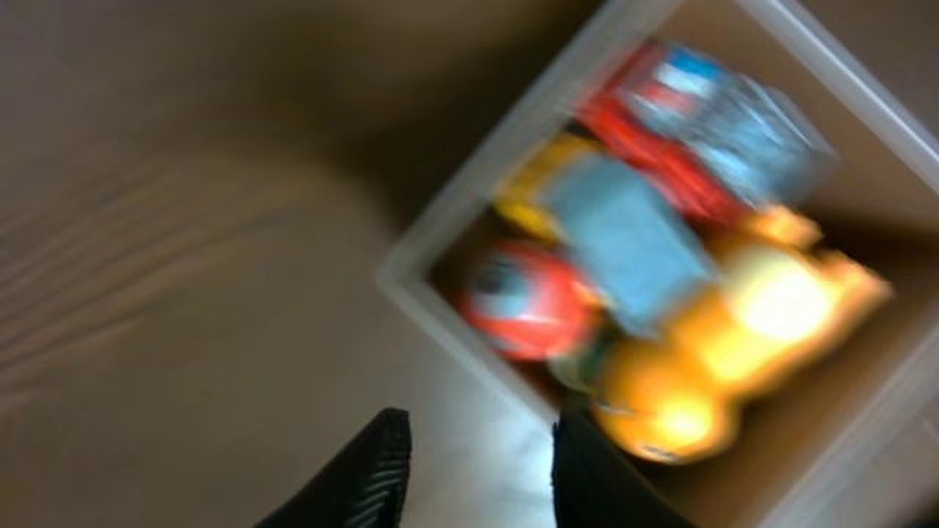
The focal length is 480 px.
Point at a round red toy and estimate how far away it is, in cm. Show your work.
Position in the image: (525, 302)
Opposite edges: (483, 262), (575, 343)
Size in pixels = sqrt((575 - 483)**2 + (343 - 262)**2) = 123 px
Actual size ~ 6.0 cm
Depth = focal length * actual size / size in pixels = 480 * 6.0 / 123 = 23.4 cm
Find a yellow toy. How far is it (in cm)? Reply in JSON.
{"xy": [768, 317], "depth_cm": 21.5}
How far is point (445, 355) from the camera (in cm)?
28.8
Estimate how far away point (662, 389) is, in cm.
22.0
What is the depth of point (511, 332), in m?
0.225
